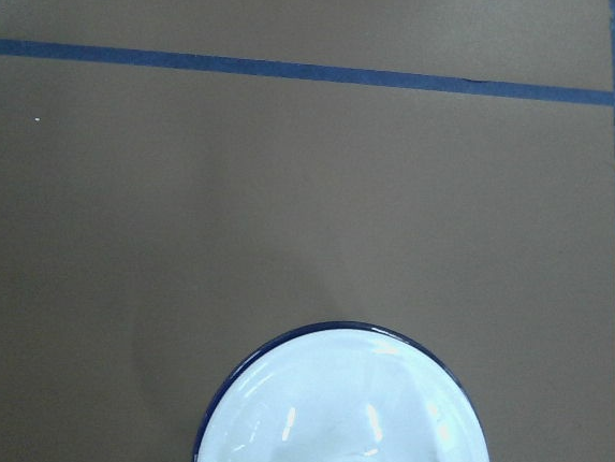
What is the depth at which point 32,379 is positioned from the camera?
10.77 inches

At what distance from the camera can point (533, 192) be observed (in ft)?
0.993

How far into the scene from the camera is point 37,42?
30.1 cm

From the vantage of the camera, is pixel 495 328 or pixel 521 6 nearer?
pixel 495 328

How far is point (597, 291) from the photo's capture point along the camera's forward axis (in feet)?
0.972

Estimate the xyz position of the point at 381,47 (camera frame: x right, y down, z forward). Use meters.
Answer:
(0.046, -0.114, 0.311)

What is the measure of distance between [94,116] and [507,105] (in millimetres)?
249

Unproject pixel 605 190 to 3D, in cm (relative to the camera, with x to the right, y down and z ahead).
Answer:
(18.5, -2.5, 30.5)

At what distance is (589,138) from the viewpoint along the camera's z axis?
1.017 ft

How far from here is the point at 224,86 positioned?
30.3 cm

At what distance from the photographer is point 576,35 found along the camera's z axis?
0.319 meters

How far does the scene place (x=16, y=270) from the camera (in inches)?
11.09

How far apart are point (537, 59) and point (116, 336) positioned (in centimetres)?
30.5

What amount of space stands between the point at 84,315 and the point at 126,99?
5.01 inches

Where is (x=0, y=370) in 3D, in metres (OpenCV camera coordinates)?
(-0.168, 0.076, 0.274)

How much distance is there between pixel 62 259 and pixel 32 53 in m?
0.125

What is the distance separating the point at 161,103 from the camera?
29.9 centimetres

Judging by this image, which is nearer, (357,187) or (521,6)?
(357,187)

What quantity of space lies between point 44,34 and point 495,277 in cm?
30.5

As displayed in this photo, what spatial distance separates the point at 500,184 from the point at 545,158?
34 mm
